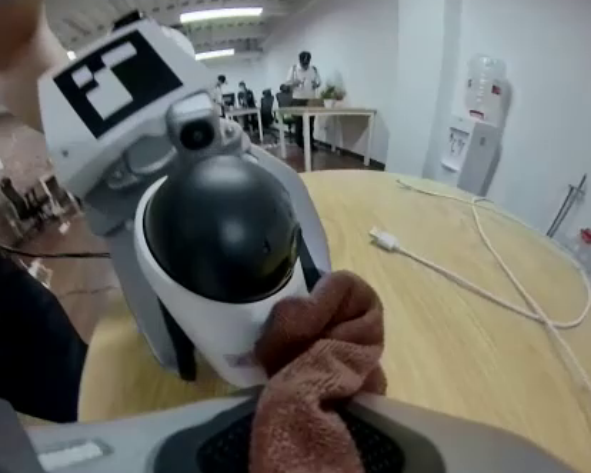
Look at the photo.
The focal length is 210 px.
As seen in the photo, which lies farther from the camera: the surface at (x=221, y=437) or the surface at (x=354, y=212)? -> The surface at (x=354, y=212).
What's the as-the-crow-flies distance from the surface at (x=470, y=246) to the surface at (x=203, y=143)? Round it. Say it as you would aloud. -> Twenty-seven centimetres.
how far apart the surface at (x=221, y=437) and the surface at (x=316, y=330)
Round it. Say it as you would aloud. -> Six centimetres.
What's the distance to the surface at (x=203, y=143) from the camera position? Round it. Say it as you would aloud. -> Ten centimetres.
